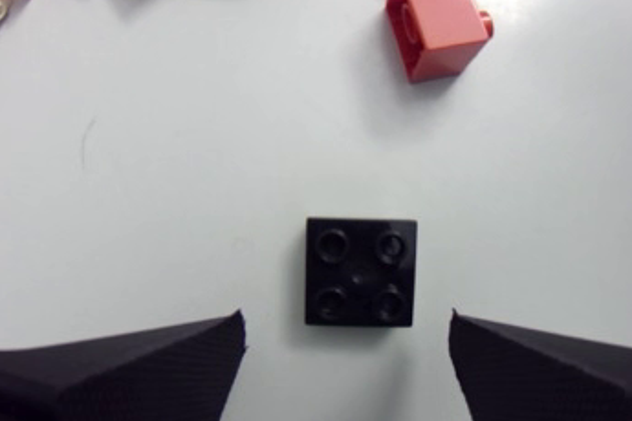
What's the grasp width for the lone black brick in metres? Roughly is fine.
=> 0.03 metres
